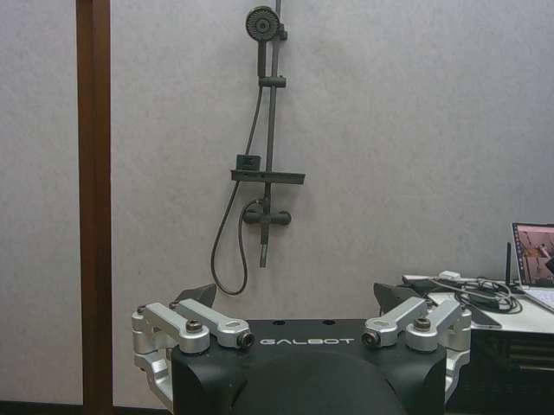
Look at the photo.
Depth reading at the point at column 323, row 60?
Estimated at 1.2 m.
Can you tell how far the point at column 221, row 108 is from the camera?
1.3 m.
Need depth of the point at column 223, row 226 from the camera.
Somewhere near 1.3 m.
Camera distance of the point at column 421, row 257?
Around 1.3 m.
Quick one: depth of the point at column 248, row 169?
The camera is 1.2 m from the point at column 248, row 169.
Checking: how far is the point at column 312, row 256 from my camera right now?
Estimated at 1.3 m.
